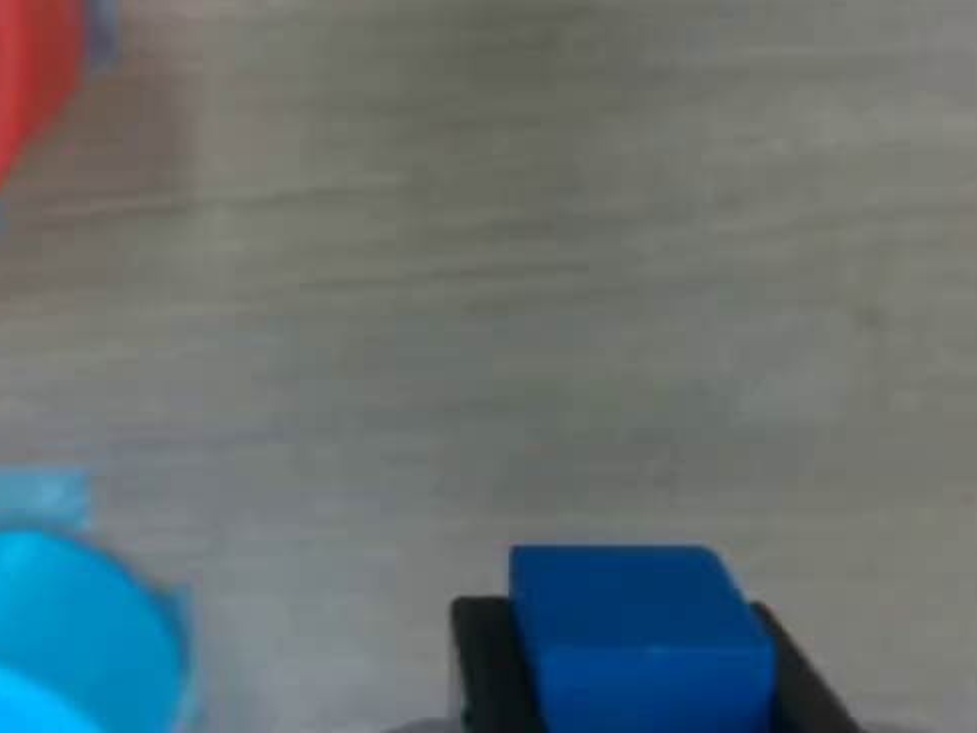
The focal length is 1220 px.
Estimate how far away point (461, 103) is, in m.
0.295
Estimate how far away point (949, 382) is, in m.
0.310
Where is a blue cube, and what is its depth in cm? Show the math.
Location: (642, 641)
Opposite edges: (521, 639), (768, 639)
Size in the image = 768 - 521 = 247 px
Physical size ≈ 2.6 cm
Distance = focal length × physical size / size in the image = 1220 × 2.6 / 247 = 12.8 cm
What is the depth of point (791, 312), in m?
0.306
